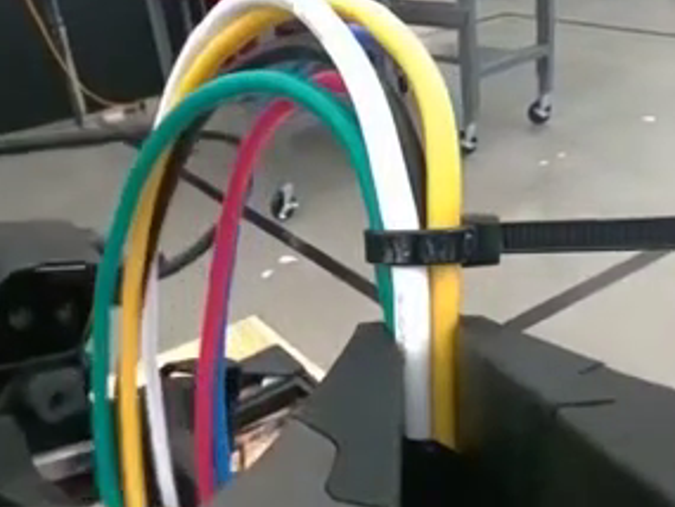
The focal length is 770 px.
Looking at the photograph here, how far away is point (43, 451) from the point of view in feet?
0.926

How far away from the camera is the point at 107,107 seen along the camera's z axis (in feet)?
15.783

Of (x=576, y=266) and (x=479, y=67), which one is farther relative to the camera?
(x=479, y=67)

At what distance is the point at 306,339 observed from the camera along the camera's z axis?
2469 millimetres

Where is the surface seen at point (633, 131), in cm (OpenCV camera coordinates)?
(143.0, -59.1, 367.3)

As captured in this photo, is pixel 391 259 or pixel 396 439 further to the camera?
pixel 391 259

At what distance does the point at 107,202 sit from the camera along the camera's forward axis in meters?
3.593

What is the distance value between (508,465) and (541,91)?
411.8 centimetres

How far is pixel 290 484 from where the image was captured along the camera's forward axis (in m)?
0.062

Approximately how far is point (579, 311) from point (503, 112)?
6.417 feet

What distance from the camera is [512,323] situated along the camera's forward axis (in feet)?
7.930

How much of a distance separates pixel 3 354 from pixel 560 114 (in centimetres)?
400.5

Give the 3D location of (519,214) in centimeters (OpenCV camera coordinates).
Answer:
(73.2, -15.9, 308.0)

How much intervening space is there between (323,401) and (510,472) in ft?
0.064

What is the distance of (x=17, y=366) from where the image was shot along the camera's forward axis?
28.8 centimetres

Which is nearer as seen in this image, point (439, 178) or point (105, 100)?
point (439, 178)

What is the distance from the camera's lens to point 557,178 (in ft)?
10.927
